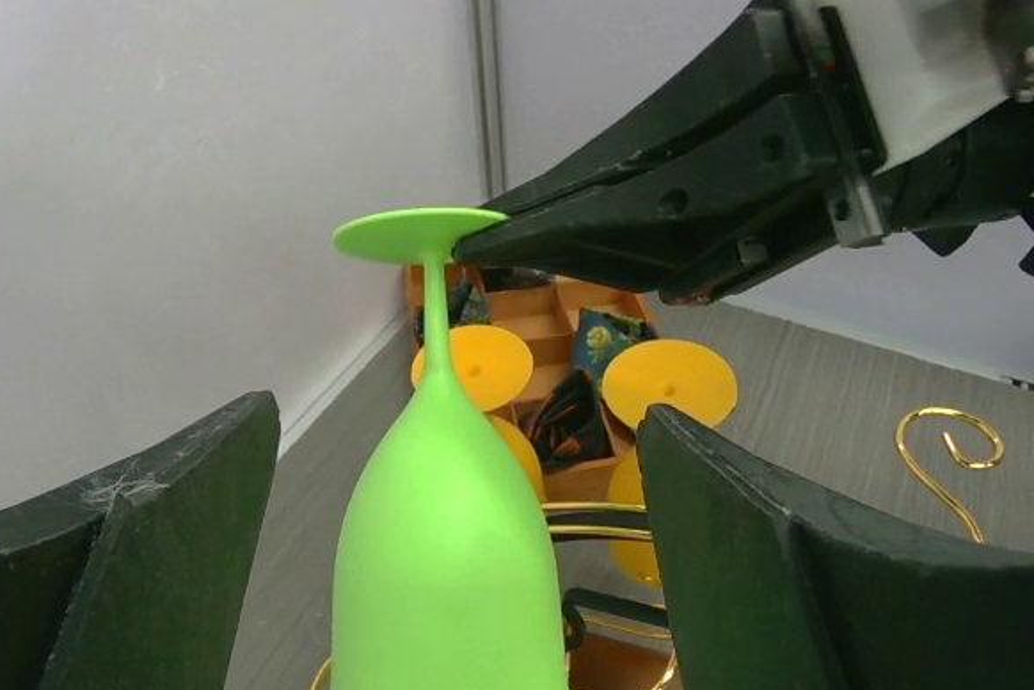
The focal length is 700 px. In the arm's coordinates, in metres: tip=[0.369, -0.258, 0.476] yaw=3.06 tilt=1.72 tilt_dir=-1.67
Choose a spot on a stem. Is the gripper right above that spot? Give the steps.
Stem: at (436, 308)
Spot straight below the gripper: (491, 607)
Offset right in the image ≈ -0.014 m
Offset up in the image ≈ 0.096 m
Image right, in the arm's axes = (cos(yaw), sin(yaw)) = (cos(3.06), sin(3.06)) = (-0.997, 0.082)
Image up, in the arm's axes = (-sin(yaw), cos(yaw)) = (-0.082, -0.997)
Move = offset right · image right + offset up · image up = -0.014 · (-0.997, 0.082) + 0.096 · (-0.082, -0.997) = (0.006, -0.097) m
Target = tip + move = (0.369, -0.258) + (0.006, -0.097) = (0.375, -0.355) m
Length of the move = √(0.006² + (-0.097)²) = 0.097 m
Lined up (within 0.02 m)? 0.097 ≥ 0.02, so no
